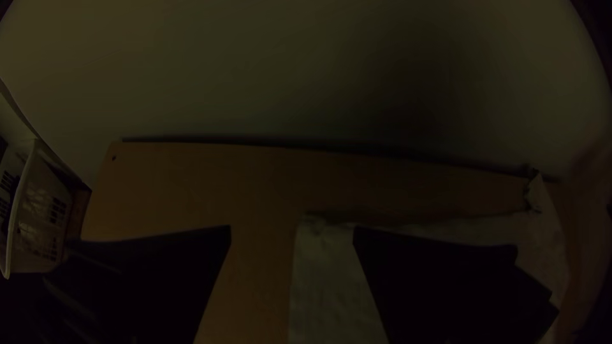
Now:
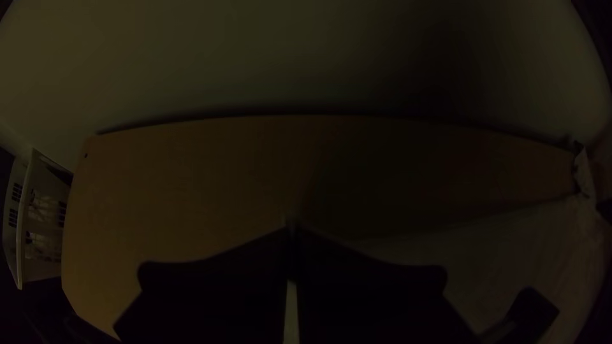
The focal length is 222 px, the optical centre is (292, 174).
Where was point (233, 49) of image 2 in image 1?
[265, 97]
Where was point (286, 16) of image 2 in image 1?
[307, 81]
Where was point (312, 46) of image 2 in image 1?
[320, 102]
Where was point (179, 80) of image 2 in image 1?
[216, 111]
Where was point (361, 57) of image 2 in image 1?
[351, 112]
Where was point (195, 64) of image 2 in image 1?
[233, 102]
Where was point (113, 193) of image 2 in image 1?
[146, 194]
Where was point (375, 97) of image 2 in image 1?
[357, 139]
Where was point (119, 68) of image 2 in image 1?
[165, 90]
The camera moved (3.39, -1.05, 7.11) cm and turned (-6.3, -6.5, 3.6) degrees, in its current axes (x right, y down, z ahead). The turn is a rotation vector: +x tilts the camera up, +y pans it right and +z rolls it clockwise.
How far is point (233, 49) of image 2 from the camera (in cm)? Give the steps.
In image 1: (265, 97)
Lens distortion: too large to triangulate
Estimated depth ~ 13.8 cm
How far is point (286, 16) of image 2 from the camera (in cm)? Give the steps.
In image 1: (307, 81)
Lens distortion: too large to triangulate
Estimated depth ~ 11.6 cm
